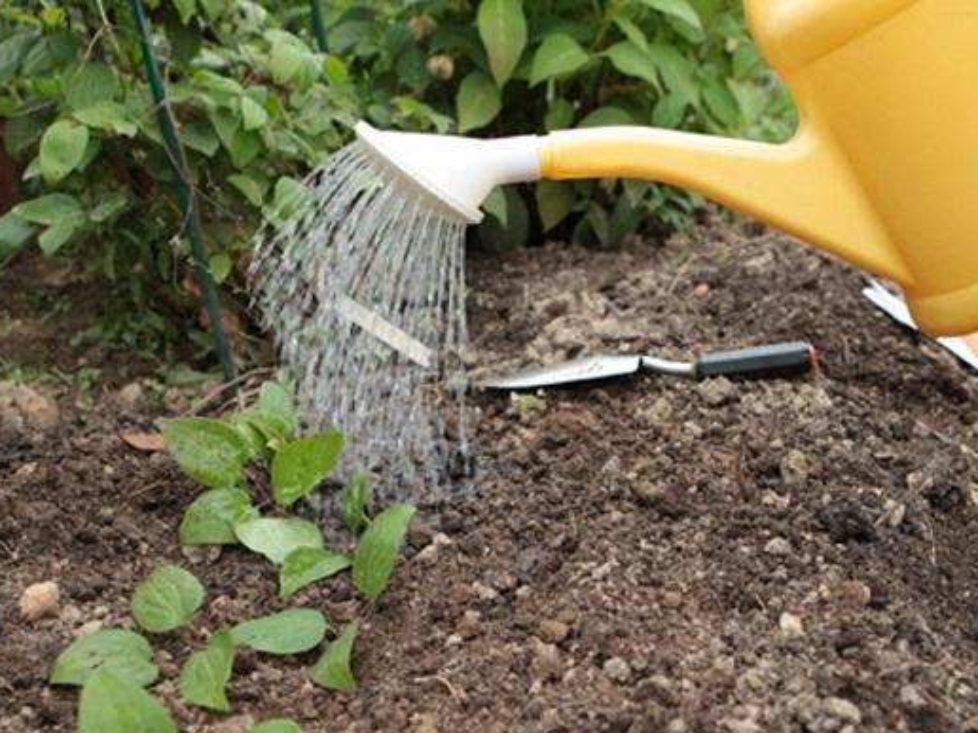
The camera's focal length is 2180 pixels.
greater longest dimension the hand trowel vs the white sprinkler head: The hand trowel
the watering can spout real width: 0.04 m
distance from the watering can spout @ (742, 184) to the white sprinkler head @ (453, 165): 0.19 m
